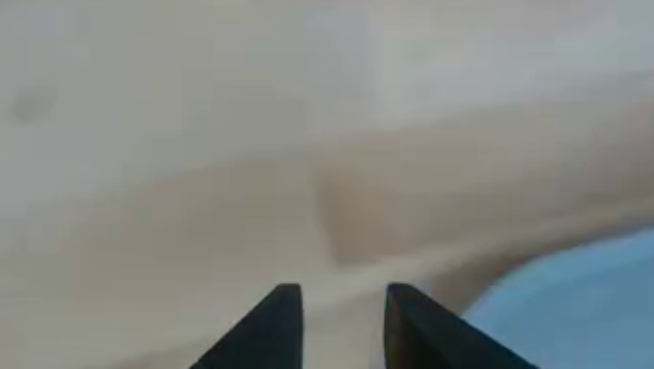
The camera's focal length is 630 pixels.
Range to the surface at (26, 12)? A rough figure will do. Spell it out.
Twenty centimetres.
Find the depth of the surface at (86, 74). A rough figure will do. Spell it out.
Twenty centimetres.
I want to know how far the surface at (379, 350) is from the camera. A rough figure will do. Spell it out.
Twenty-three centimetres.
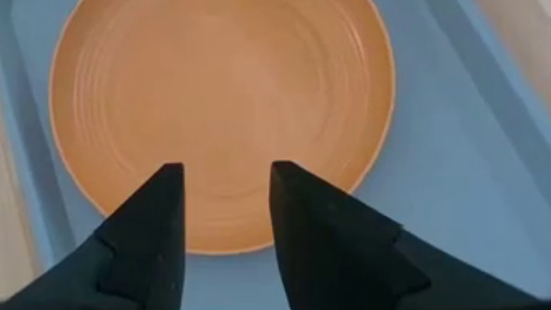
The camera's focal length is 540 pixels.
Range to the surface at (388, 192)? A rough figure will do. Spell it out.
Thirty-nine centimetres.
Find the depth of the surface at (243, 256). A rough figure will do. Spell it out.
Thirty-nine centimetres.
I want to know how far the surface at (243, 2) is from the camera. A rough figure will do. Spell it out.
Forty-two centimetres.
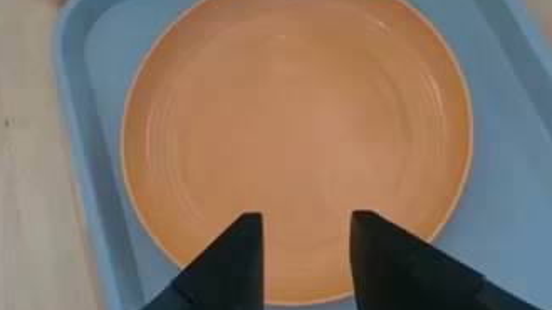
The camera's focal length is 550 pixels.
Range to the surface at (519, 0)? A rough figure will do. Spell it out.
Forty-one centimetres.
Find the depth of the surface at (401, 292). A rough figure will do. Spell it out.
Eight centimetres.
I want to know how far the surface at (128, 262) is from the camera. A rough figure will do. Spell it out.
Forty centimetres.
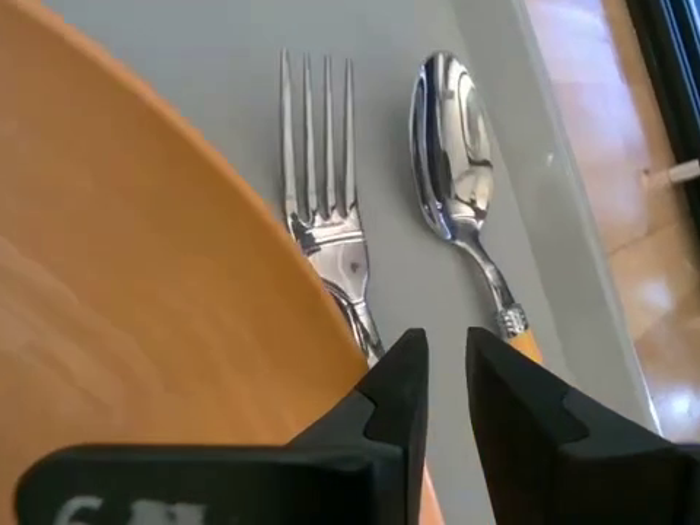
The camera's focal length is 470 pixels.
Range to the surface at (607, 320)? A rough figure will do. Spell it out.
Nineteen centimetres.
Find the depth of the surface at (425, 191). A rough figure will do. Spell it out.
Fifteen centimetres.
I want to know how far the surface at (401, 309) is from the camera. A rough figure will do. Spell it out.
Fourteen centimetres.
